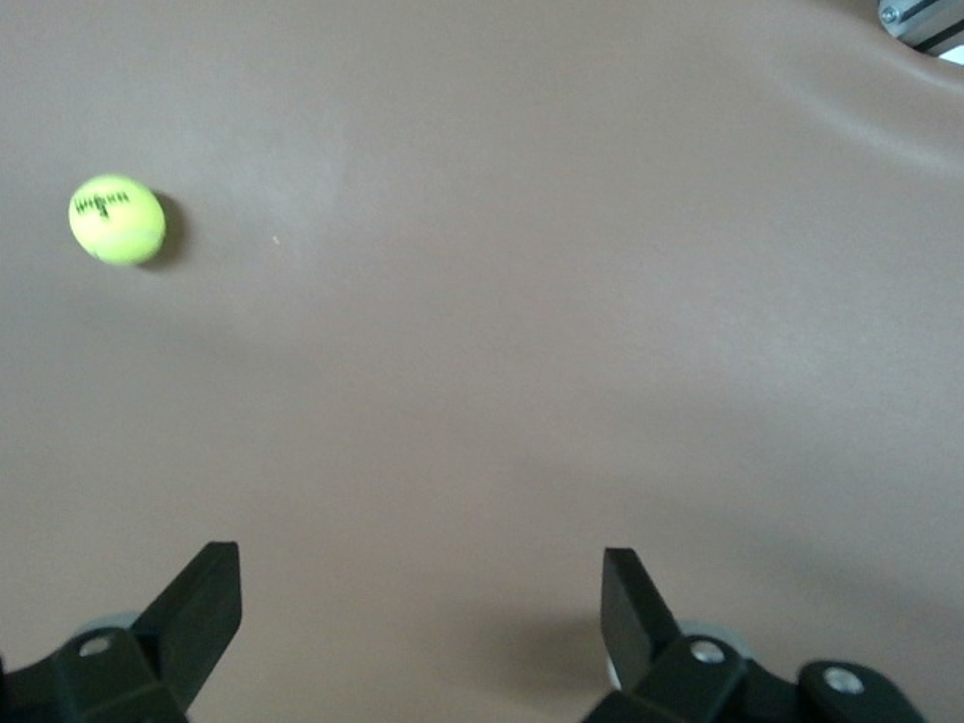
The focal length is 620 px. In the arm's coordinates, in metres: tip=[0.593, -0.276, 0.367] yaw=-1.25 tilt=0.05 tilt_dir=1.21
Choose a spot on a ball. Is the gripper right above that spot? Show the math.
Ball: pixel (115, 215)
Spot straight below the gripper: (466, 395)
Gap right in the picture ~ -0.268 m
Gap up in the picture ~ 0.153 m
Picture right, in the arm's axes = (cos(yaw), sin(yaw)) = (cos(-1.25), sin(-1.25)) = (0.315, -0.949)
Picture up, in the arm's axes = (-sin(yaw), cos(yaw)) = (0.949, 0.315)
Move = gap right * picture right + gap up * picture up = -0.268 * (0.315, -0.949) + 0.153 * (0.949, 0.315) = (0.061, 0.303) m
New position = tip + move = (0.593, -0.276) + (0.061, 0.303) = (0.654, 0.027) m
Distance to move = sqrt(0.061**2 + 0.303**2) = 0.309 m
Lined up (within 0.02 m)? 0.309 >= 0.02, so no
